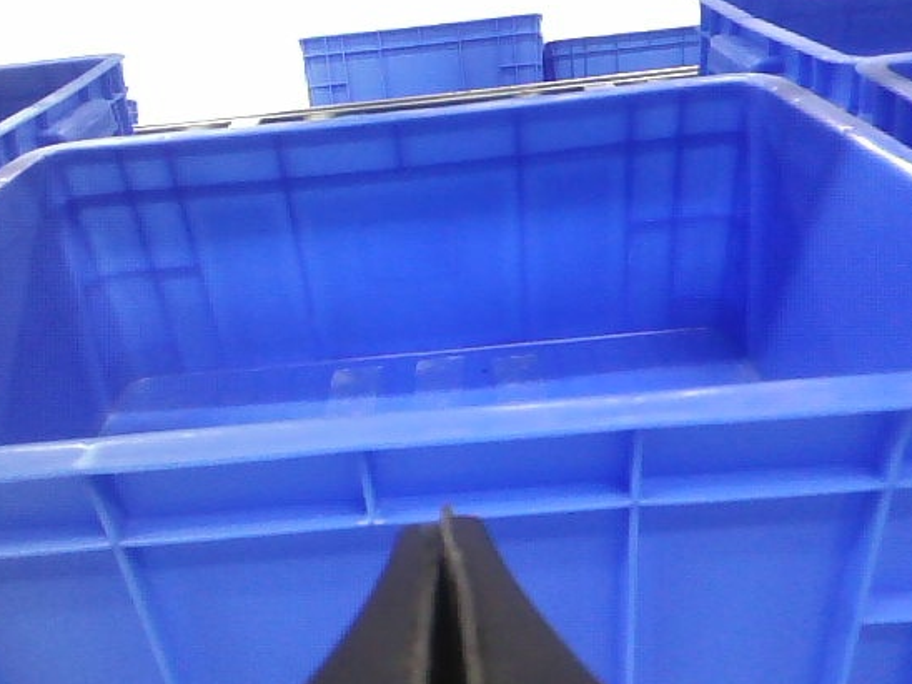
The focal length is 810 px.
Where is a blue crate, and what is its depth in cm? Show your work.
Location: (476, 54)
Edges: (306, 72), (541, 47)
Span in the image = √((541 - 306)² + (72 - 47)²) = 236 px
Physical span ≈ 39.0 cm
Distance from the camera = focal length × physical span / span in the image = 810 × 39.0 / 236 = 133.9 cm
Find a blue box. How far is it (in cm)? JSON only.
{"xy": [806, 12], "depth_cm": 72.8}
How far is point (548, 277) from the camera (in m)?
0.51
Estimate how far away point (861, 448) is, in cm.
20.4
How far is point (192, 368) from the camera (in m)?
0.54
